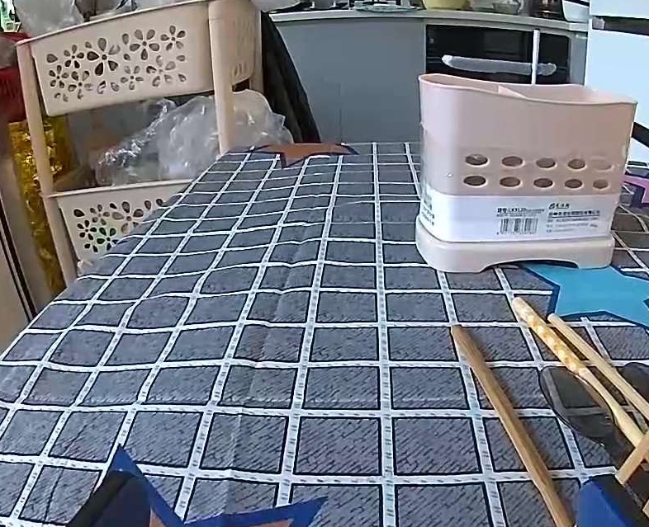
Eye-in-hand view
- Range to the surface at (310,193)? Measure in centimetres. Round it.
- Roughly 52 cm from the viewpoint.
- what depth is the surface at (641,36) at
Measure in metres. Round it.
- Approximately 1.01 m.
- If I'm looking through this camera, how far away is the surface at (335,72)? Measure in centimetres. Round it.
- I'd say 197 cm.
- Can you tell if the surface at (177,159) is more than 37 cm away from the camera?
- Yes.
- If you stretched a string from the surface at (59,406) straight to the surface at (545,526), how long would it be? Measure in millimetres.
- About 253 mm, straight-line.
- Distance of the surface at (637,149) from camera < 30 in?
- No.
